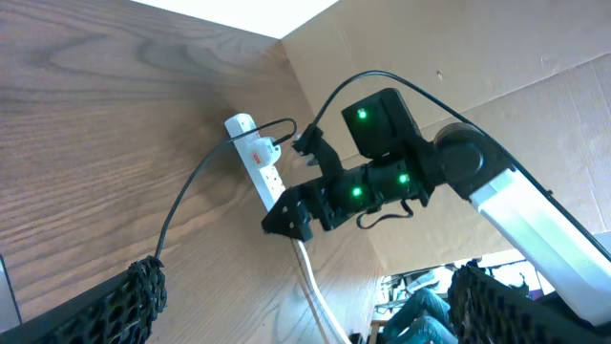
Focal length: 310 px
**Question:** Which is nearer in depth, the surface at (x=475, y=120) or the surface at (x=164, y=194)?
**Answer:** the surface at (x=164, y=194)

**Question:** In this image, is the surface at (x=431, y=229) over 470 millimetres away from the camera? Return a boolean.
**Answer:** true

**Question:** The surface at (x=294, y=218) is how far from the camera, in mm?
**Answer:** 369 millimetres

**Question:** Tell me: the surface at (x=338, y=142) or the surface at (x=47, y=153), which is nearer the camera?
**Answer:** the surface at (x=47, y=153)

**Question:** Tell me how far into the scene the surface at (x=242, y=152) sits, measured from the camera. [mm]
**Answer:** 553 millimetres

